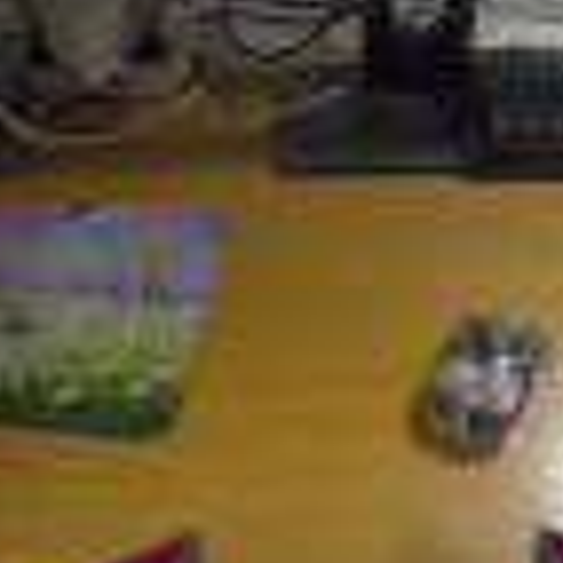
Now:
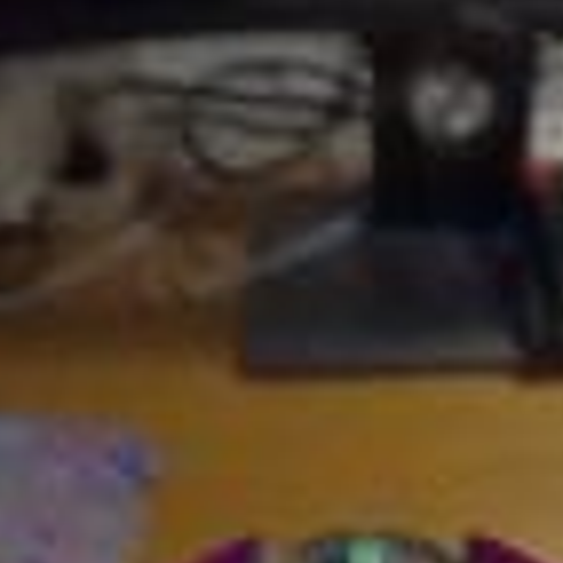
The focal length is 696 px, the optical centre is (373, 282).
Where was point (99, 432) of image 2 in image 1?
[186, 207]
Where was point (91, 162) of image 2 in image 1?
[155, 48]
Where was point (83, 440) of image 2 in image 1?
[175, 212]
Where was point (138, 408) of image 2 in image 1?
[211, 194]
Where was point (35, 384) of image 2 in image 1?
[133, 186]
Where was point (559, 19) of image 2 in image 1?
out of view
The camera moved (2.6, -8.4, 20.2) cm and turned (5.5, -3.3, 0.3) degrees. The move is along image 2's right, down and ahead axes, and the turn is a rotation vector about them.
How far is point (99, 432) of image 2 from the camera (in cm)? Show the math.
Same point in image 1: (186, 207)
Lens distortion: too large to triangulate
Depth ≈ 33.6 cm
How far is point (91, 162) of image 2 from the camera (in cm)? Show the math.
Same point in image 1: (155, 48)
Lens distortion: too large to triangulate
Depth ≈ 48.8 cm
